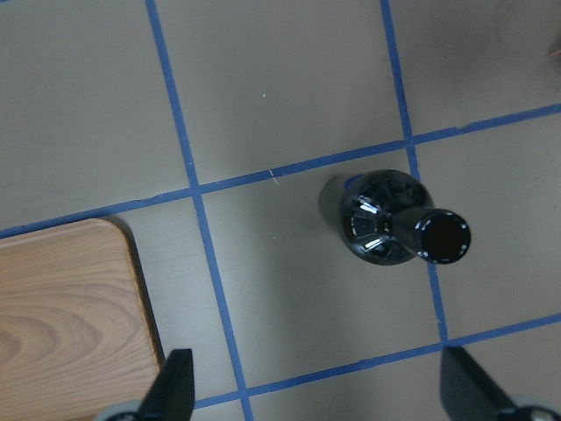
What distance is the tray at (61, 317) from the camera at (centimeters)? ~44.9 cm.
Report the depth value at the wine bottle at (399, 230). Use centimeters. ~24.3 cm.
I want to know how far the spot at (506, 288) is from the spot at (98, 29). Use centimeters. ~53.2 cm.
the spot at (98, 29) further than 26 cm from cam Yes.
